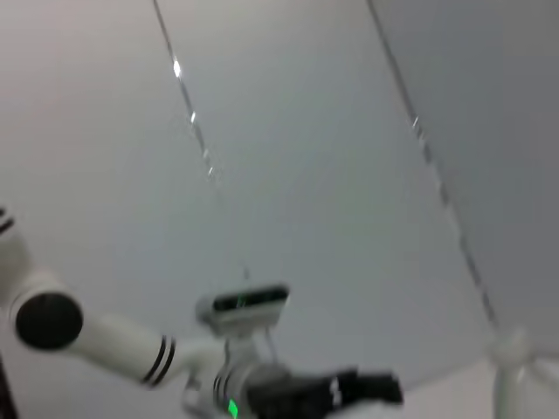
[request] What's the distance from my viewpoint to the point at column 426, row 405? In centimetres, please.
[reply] Around 88.5 cm
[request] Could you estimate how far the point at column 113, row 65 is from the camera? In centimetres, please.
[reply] Around 86.8 cm
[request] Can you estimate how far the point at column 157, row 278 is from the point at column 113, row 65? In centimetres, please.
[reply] Around 35.4 cm
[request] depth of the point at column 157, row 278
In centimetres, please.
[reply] Around 85.9 cm
